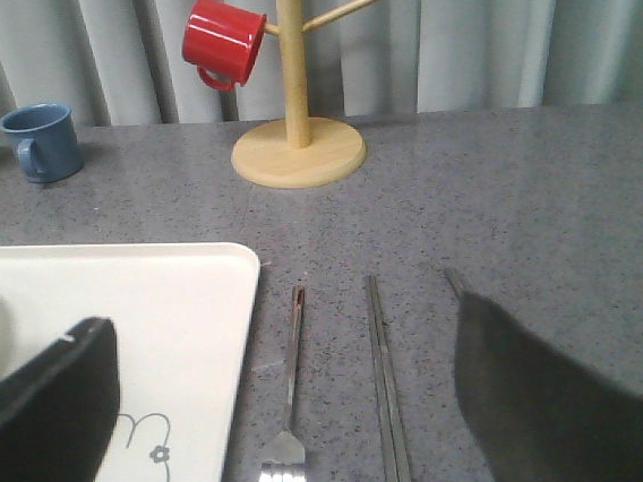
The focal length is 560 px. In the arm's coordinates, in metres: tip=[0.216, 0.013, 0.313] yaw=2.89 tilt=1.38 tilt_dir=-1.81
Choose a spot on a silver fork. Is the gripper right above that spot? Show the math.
Silver fork: at (284, 454)
Spot straight below the gripper: below the image
Offset right in the image: about -0.027 m
Offset up in the image: about 0.116 m
Image right, in the arm's axes = (cos(yaw), sin(yaw)) = (cos(2.89), sin(2.89)) = (-0.969, 0.249)
Image up, in the arm's axes = (-sin(yaw), cos(yaw)) = (-0.249, -0.969)
Move = offset right * image right + offset up * image up = -0.027 * (-0.969, 0.249) + 0.116 * (-0.249, -0.969) = (-0.003, -0.119) m
Goal = tip + move = (0.216, 0.013) + (-0.003, -0.119) = (0.213, -0.106) m
Distance to move = sqrt((-0.003)^2 + (-0.119)^2) = 0.119 m
Lined up (within 0.02 m)? 0.119 >= 0.02, so no
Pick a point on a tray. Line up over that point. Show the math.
Tray: at (178, 301)
Spot straight below the gripper: below the image
Offset right in the image: about -0.108 m
Offset up in the image: about 0.246 m
Image right, in the arm's axes = (cos(yaw), sin(yaw)) = (cos(2.89), sin(2.89)) = (-0.969, 0.249)
Image up, in the arm's axes = (-sin(yaw), cos(yaw)) = (-0.249, -0.969)
Move = offset right * image right + offset up * image up = -0.108 * (-0.969, 0.249) + 0.246 * (-0.249, -0.969) = (0.043, -0.265) m
Goal = tip + move = (0.216, 0.013) + (0.043, -0.265) = (0.259, -0.252) m
Distance to move = sqrt(0.043^2 + (-0.265)^2) = 0.268 m
Lined up already (within 0.02 m)? 0.268 >= 0.02, so no
